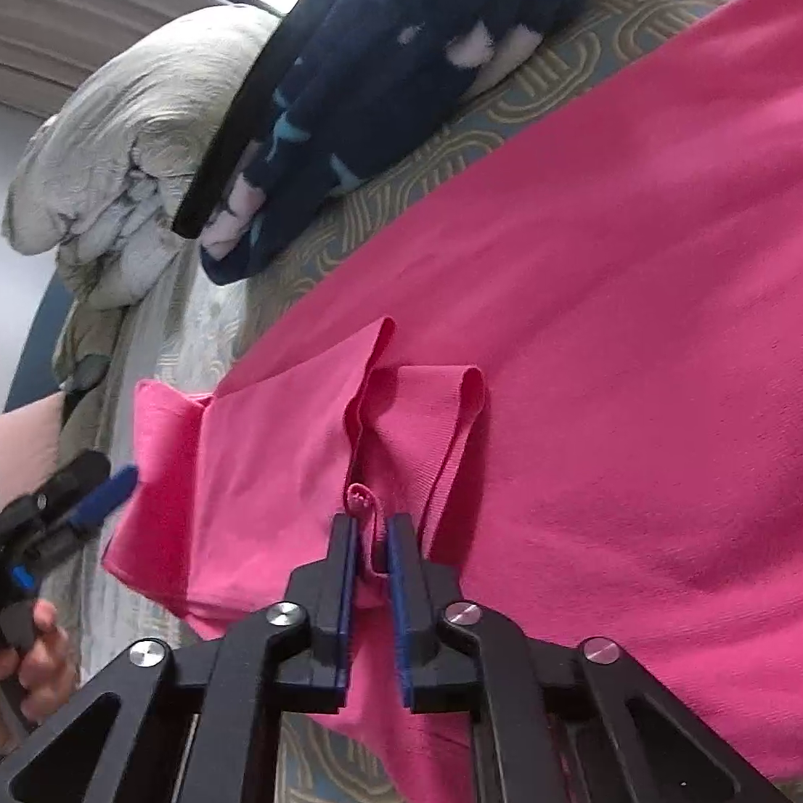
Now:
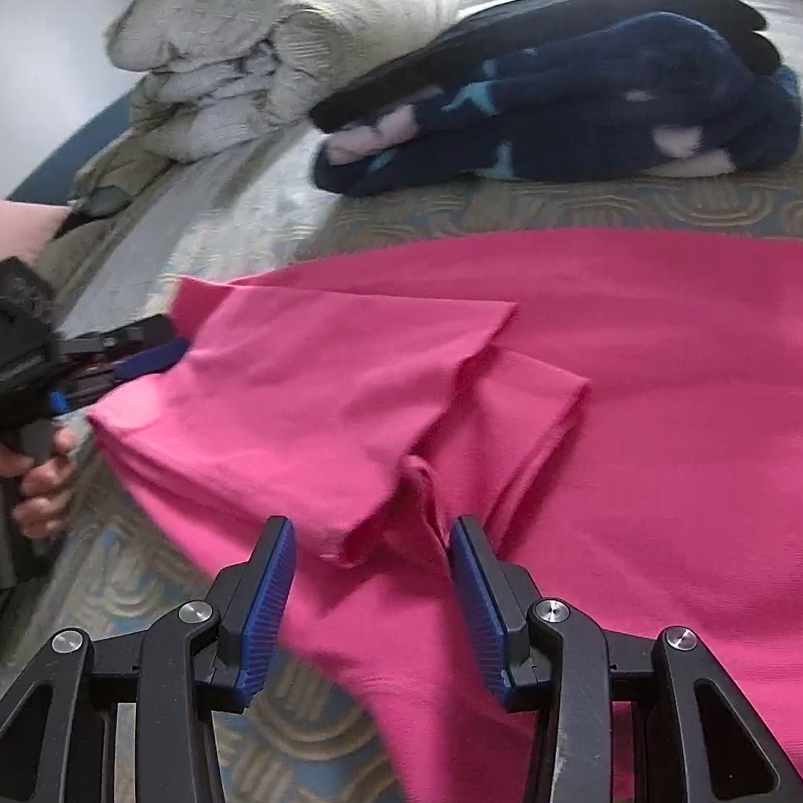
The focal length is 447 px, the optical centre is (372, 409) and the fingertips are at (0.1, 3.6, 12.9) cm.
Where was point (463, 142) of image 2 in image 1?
[304, 176]
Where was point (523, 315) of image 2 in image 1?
[399, 323]
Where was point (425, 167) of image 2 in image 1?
[291, 216]
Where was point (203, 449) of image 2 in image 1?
[221, 572]
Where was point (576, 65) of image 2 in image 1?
[338, 48]
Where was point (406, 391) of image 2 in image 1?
[324, 455]
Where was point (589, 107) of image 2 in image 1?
[375, 76]
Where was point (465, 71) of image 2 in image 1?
[263, 114]
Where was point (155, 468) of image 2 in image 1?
[199, 606]
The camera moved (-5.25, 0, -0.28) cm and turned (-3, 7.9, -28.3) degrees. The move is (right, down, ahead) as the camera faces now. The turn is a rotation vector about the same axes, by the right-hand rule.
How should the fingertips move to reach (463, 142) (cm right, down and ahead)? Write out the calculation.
In image 1: (304, 176)
Lens distortion: too large to triangulate
Depth by eye ≈ 22.1 cm
Right of the camera ≈ 5.3 cm
Down from the camera ≈ -15.4 cm
Offset = (right, down, depth) - fingertips = (5.3, -15.4, 22.1) - (0.1, 3.6, 12.9) = (5.2, -19.0, 9.2) cm
Between the fingers? no
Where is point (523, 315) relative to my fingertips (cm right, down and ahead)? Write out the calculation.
In image 1: (399, 323)
Lens distortion: small
Corrected for the turn = (399, 323) rotated by (3, -7.9, 28.3) degrees = (383, 308)
Disparity in x = 383 - 523 = -140 px
Pixels from centre = 383 - 372 = 11 px
Depth = (focal length · move right - pixels from centre · move ahead) / disparity = (447 · (-5.25) - 11 · (-0.28)) / (-140) = (-2346.75 - (-3.08)) / (-140) = -2343.67 / (-140) = 16.7 cm
Right of the camera ≈ 6.0 cm
Down from the camera ≈ -3.7 cm
Offset = (right, down, depth) - fingertips = (6.0, -3.7, 16.7) - (0.1, 3.6, 12.9) = (5.9, -7.3, 3.8) cm
Between the fingers? no
